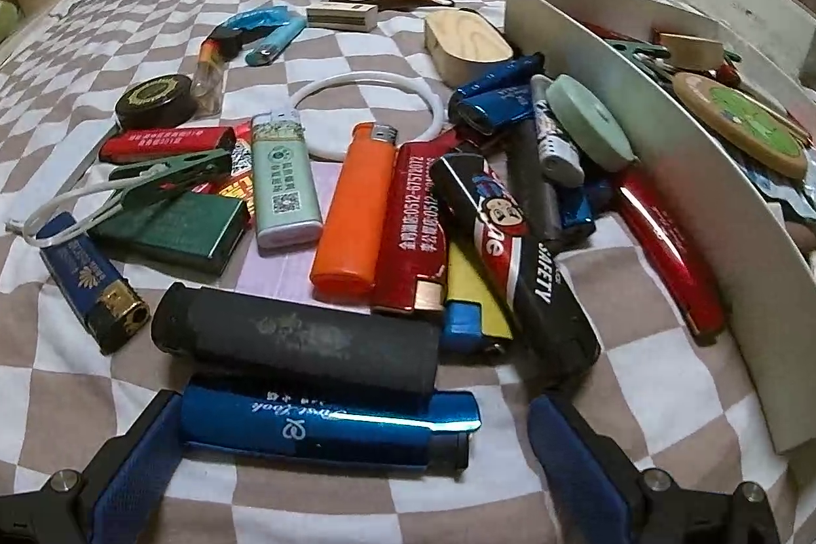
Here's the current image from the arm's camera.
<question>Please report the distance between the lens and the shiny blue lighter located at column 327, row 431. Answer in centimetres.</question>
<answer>9.1 cm</answer>
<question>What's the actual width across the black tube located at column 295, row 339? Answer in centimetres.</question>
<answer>2.0 cm</answer>
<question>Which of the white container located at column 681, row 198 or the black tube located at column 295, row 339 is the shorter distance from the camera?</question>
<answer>the black tube</answer>
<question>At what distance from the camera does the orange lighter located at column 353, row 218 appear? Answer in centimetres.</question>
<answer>12.6 cm</answer>
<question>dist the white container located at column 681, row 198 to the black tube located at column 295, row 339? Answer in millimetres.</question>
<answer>160 mm</answer>
